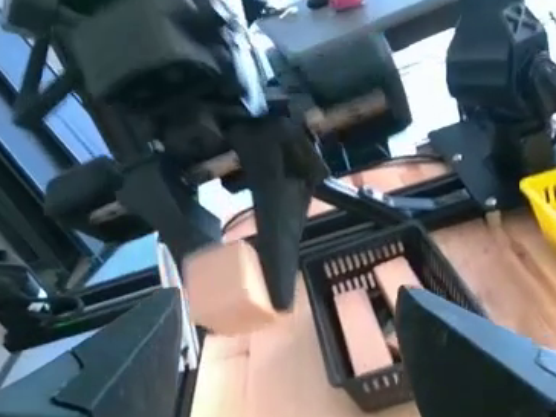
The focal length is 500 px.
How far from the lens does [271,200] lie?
22.0cm

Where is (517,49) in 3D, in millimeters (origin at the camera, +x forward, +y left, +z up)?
(435, -202, 134)

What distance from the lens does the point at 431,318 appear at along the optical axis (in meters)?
0.090

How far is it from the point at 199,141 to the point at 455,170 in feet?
1.316

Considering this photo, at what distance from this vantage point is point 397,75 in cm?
22.3

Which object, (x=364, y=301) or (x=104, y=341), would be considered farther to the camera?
(x=364, y=301)

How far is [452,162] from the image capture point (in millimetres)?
569

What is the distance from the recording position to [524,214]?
1.629 ft

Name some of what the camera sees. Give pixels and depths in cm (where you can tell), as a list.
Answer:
- black mesh tray (379, 391)
- cube (226, 286): 19.9 cm

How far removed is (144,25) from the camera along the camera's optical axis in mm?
192

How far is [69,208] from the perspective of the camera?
9.57 inches

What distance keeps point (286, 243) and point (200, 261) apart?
0.038 m

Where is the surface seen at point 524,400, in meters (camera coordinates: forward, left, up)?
(0.065, -0.032, -0.025)

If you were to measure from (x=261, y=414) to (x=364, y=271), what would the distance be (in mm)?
160

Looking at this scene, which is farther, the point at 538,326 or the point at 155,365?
the point at 538,326

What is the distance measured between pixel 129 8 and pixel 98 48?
20 millimetres

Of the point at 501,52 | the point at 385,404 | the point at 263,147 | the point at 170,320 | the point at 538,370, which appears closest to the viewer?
the point at 538,370

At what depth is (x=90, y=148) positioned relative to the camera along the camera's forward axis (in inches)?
114.44
